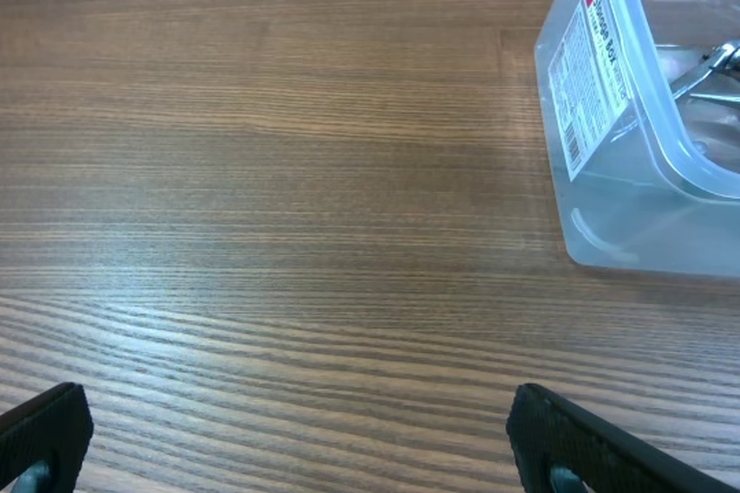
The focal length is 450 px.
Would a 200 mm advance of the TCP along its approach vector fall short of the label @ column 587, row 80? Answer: No.
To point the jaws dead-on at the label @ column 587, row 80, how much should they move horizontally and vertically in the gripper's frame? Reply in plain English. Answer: In the tool frame, pointing the fingers straight at the label @ column 587, row 80 calls for a shift of 135 mm right and 52 mm up.
